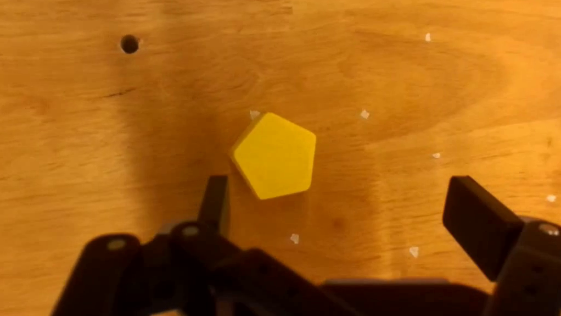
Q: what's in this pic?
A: A yellow pentagon-shaped block on a wooden surface, with black gripper fingers reaching in from the bottom of the frame.
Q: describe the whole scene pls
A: A wrist or gripper camera looks down at a wood-grain surface with a dark round hole at the upper left and several small pale marks scattered around. A yellow five-sided block sits near the middle. Dark gripper parts fill the lower edge, with one finger on the left and one on the right.
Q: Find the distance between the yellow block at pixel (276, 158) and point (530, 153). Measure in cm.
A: around 16.9 centimetres
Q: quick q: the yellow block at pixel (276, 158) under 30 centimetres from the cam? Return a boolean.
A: true
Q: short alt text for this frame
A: Yellow pentagonal block on wood, near black gripper
